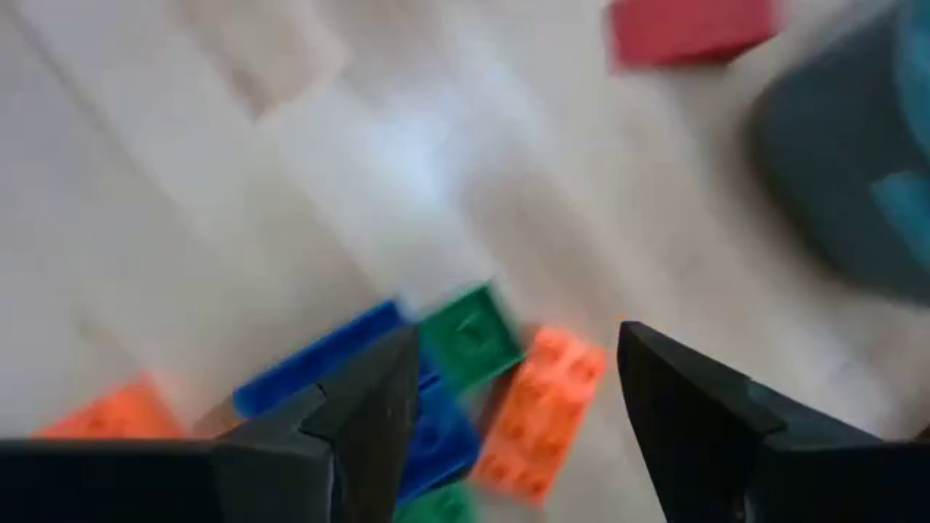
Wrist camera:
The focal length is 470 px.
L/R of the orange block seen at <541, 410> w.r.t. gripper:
Right
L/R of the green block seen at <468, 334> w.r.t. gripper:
Left
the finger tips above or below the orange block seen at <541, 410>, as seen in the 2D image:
Above
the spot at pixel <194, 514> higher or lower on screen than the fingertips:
Lower
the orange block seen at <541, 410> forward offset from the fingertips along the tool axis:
5.0 cm
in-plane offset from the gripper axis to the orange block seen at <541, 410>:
Right: 1.6 cm, then down: 5.7 cm
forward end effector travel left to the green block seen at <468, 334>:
5.9 cm
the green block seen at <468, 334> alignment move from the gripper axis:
Left: 1.1 cm, then down: 3.0 cm
